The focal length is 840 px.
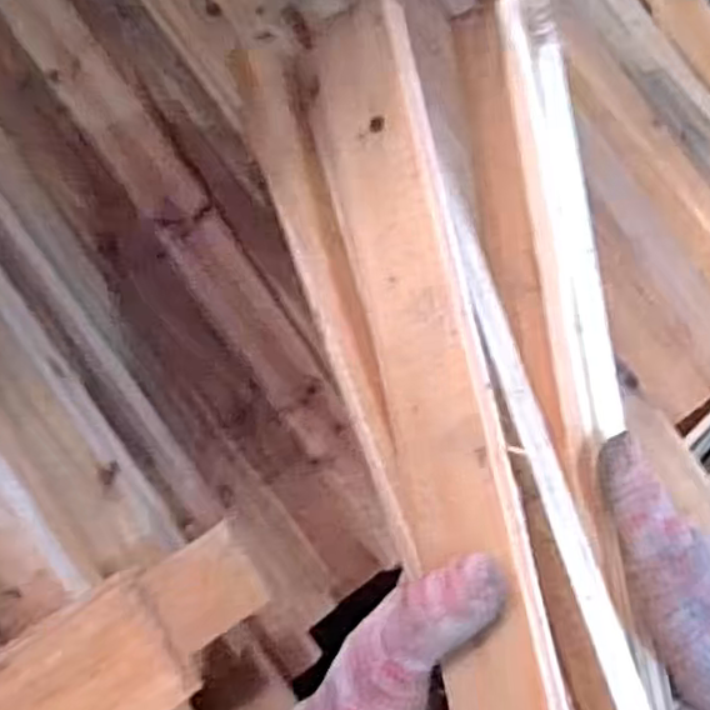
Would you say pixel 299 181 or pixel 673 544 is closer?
pixel 673 544

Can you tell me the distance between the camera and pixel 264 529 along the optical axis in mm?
585

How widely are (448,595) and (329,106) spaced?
0.750 feet

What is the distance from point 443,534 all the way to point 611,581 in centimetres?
9.3

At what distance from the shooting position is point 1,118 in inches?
24.63

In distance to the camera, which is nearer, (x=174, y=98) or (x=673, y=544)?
(x=673, y=544)

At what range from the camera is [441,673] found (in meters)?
0.338

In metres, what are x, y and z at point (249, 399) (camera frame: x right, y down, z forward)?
(-0.066, 0.029, 0.589)

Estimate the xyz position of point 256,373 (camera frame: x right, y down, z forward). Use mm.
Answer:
(-62, 12, 592)

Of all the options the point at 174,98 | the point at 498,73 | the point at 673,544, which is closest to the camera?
the point at 673,544

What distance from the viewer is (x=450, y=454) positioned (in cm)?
34.6

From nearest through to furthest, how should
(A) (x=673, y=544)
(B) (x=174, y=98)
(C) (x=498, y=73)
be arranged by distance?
1. (A) (x=673, y=544)
2. (C) (x=498, y=73)
3. (B) (x=174, y=98)

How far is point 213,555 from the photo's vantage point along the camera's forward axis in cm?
39.7

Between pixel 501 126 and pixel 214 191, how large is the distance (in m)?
0.267

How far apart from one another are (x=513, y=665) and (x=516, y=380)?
0.127m

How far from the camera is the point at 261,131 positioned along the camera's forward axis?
0.418m

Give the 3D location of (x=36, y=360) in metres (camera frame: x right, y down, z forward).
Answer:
(-0.159, 0.002, 0.474)

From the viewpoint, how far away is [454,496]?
34.2 cm

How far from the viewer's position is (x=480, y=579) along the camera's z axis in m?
0.314

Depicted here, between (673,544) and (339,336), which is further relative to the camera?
(339,336)

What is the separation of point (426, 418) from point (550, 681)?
0.113m

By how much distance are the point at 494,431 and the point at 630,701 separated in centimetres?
12.6

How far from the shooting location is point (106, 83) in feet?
2.045
